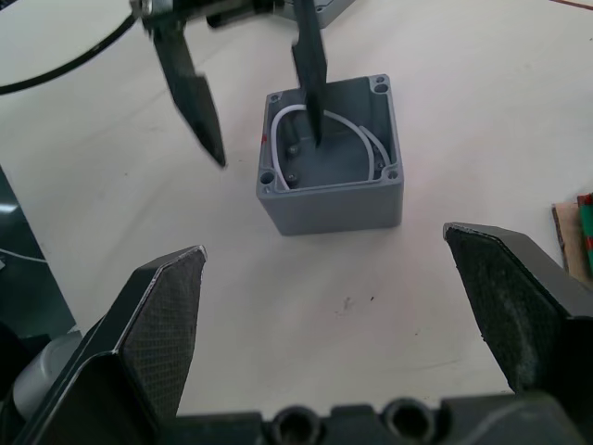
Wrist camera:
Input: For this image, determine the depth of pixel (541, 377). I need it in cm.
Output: 6.4 cm
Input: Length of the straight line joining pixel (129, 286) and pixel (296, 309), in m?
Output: 0.119 m
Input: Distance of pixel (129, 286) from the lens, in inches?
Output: 2.9 in
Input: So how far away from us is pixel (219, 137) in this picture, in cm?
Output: 18.8 cm
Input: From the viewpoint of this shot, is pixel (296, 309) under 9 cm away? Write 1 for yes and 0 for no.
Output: 0
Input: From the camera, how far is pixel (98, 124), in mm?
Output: 289 mm
